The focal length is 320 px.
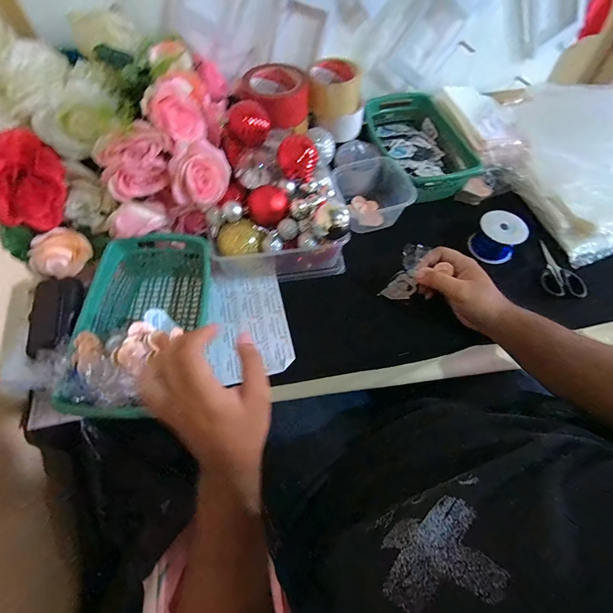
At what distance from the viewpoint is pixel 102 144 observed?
38.8cm

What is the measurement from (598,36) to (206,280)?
3.007 ft

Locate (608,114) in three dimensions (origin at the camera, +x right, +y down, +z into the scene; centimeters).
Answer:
(55.6, -35.4, 59.4)

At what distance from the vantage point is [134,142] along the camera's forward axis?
37.9cm

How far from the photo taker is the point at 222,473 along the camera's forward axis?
28.5cm

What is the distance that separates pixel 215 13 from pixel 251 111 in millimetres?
196

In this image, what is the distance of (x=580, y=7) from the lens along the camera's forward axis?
57.8cm

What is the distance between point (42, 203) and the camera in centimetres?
40.6

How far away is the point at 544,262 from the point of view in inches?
20.27

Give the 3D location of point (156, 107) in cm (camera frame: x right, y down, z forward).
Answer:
(-17.7, -23.4, 38.1)

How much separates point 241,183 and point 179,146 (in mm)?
93

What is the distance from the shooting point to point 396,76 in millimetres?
611

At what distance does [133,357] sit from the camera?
347mm

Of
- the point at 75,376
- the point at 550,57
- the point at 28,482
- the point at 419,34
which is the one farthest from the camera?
the point at 550,57

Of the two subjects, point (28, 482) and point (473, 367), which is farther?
point (473, 367)

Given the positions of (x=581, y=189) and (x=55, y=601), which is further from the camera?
(x=581, y=189)

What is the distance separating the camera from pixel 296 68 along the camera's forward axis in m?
0.529

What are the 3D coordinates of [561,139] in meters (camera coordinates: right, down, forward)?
(0.484, -0.316, 0.612)

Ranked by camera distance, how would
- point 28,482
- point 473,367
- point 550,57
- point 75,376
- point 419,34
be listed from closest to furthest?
point 75,376
point 28,482
point 473,367
point 419,34
point 550,57

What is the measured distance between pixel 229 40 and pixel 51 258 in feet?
1.411

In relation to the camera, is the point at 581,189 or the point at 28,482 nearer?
the point at 28,482

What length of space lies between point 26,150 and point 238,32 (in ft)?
1.170

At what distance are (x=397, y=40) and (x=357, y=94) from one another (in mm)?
112
